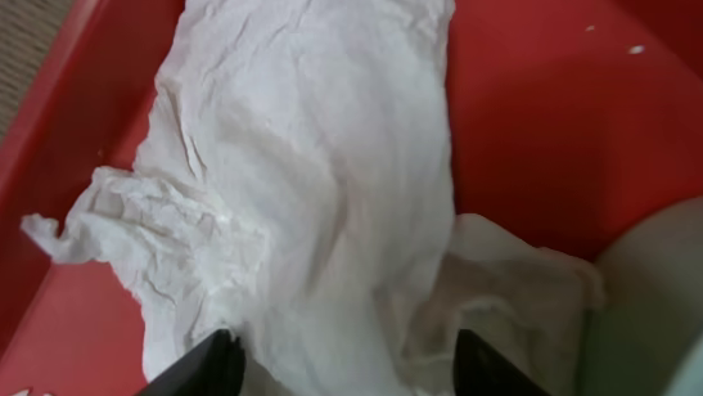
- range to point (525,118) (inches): 4.4
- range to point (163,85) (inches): 3.9
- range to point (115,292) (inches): 4.3
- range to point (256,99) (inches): 3.7
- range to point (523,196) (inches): 4.5
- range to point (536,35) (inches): 4.3
